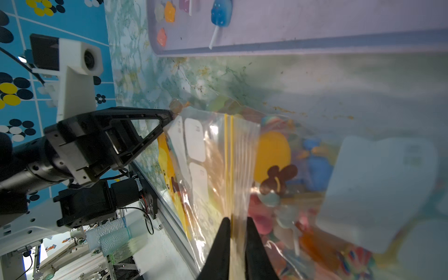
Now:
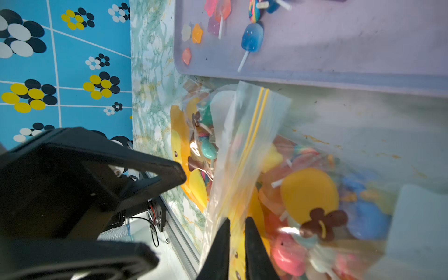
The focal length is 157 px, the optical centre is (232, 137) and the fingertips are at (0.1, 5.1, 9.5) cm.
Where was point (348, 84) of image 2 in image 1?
[306, 49]
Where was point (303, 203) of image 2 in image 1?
[263, 163]
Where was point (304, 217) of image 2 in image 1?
[263, 176]
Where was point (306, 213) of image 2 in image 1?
[264, 172]
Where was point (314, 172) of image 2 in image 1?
[272, 134]
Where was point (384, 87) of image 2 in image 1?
[336, 48]
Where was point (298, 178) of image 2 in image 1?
[259, 141]
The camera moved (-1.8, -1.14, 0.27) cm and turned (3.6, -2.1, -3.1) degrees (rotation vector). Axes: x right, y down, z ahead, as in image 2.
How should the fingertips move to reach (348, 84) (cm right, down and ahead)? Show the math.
Same point in image 1: (306, 49)
Lens distortion: small
Corrected for the turn = (306, 49) rotated by (-3.6, 2.1, 3.1) degrees = (315, 64)
Parallax in x = 315 − 348 = -33 px
Pixels from centre = 315 − 232 = 83 px
Depth = (focal length × move right − pixels from centre × move ahead) ÷ parallax = (157 × (-1.8) − 83 × 0.27) ÷ (-33) = (-282.6 − 22.41) ÷ (-33) = -305.01 ÷ (-33) = 9.2 cm
Right of the camera ≈ 6.8 cm
Down from the camera ≈ -2.9 cm
Offset = (right, down, depth) − fingertips = (6.8, -2.9, 9.2) − (0.1, 5.1, 9.5) = (6.7, -8.0, -0.3) cm
Is that point where the fingertips would close? no
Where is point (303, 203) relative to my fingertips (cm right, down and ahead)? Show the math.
Same point in image 1: (263, 163)
Lens distortion: small
Corrected for the turn = (263, 163) rotated by (-3.6, 2.1, 3.1) degrees = (268, 175)
Parallax in x = 268 − 303 = -35 px
Pixels from centre = 268 − 232 = 36 px
Depth = (focal length × move right − pixels from centre × move ahead) ÷ parallax = (157 × (-1.8) − 36 × 0.27) ÷ (-35) = (-282.6 − 9.72) ÷ (-35) = -292.32 ÷ (-35) = 8.4 cm
Right of the camera ≈ 3.8 cm
Down from the camera ≈ 3.3 cm
Offset = (right, down, depth) − fingertips = (3.8, 3.3, 8.4) − (0.1, 5.1, 9.5) = (3.7, -1.8, -1.1) cm
Is that point where the fingertips would close? no
